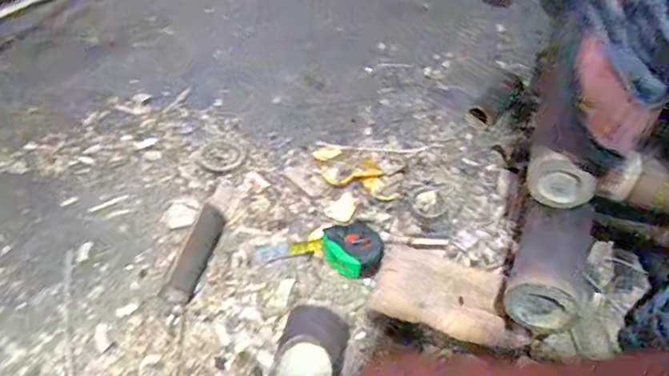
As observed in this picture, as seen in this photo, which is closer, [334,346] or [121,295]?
[334,346]

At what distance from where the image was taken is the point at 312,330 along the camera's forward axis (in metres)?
0.56

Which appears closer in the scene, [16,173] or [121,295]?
[121,295]

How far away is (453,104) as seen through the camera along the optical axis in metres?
0.95

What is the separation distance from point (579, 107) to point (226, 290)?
48.1 cm

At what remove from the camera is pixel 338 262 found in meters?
0.72

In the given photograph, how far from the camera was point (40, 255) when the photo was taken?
0.72 meters

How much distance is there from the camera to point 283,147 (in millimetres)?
886

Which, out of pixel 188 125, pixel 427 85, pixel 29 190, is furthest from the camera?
pixel 427 85

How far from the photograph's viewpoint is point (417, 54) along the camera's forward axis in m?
1.05

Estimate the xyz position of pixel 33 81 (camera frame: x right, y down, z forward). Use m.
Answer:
(-0.549, -0.195, 0.951)

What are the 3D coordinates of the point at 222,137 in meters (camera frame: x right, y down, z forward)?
(-0.188, -0.085, 0.871)

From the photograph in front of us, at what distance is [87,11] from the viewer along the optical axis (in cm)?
106.2

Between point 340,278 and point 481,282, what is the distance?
0.19 metres

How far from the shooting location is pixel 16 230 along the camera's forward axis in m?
0.74

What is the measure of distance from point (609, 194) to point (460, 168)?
275 mm

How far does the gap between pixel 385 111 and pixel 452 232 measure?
27.3 cm

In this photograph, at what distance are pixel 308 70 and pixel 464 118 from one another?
0.31m

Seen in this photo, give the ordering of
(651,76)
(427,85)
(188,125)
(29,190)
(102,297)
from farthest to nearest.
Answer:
(427,85), (188,125), (29,190), (102,297), (651,76)

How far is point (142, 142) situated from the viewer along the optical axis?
0.86 metres

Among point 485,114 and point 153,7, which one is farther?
point 153,7

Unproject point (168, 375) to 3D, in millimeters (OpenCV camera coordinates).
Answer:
(-195, 221, 614)

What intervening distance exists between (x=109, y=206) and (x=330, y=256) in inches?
13.50
